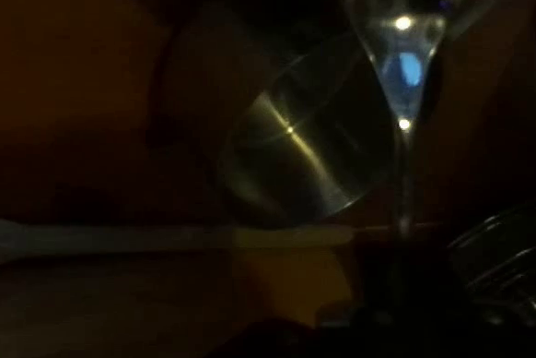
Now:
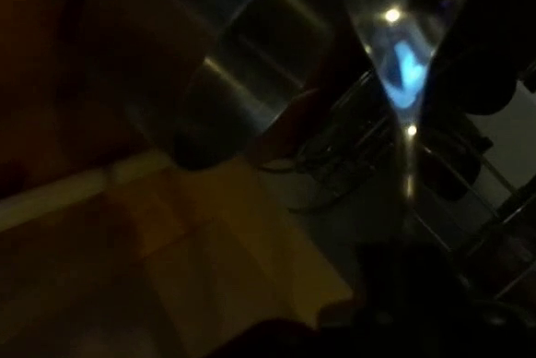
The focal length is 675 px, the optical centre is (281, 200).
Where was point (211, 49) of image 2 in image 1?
[267, 91]
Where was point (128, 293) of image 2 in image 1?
[174, 355]
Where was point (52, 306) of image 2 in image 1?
[97, 341]
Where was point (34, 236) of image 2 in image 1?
[106, 272]
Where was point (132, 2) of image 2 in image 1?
[210, 38]
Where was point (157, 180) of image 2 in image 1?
[242, 258]
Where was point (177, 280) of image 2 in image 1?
out of view
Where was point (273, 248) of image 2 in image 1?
out of view
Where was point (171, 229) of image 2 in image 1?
[240, 308]
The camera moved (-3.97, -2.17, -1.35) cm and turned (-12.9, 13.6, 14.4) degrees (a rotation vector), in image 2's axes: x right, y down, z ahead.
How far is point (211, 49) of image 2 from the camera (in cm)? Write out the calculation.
Match in image 1: (267, 91)
Lens distortion: small
Corrected for the turn = (267, 91) rotated by (12.9, -13.6, -14.4) degrees = (47, -51)
Disparity in x = 47 - 211 = -164 px
Pixels from centre = 47 - 281 = -234 px
Depth = (focal length × move right - pixels from centre × move ahead) / disparity = (675 × (-3.97) - (-234) × (-1.35)) / (-164) = (-2679.75 - 315.9) / (-164) = -2995.65 / (-164) = 18.3 cm
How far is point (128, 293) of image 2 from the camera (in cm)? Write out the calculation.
Match in image 1: (174, 355)
Lens distortion: small
Corrected for the turn = (174, 355) rotated by (12.9, -13.6, -14.4) degrees = (33, 249)
Disparity in x = 33 - 128 = -95 px
Pixels from centre = 33 - 281 = -248 px
Depth = (focal length × move right - pixels from centre × move ahead) / disparity = (675 × (-3.97) - (-248) × (-1.35)) / (-95) = (-2679.75 - 334.8) / (-95) = -3014.55 / (-95) = 31.7 cm
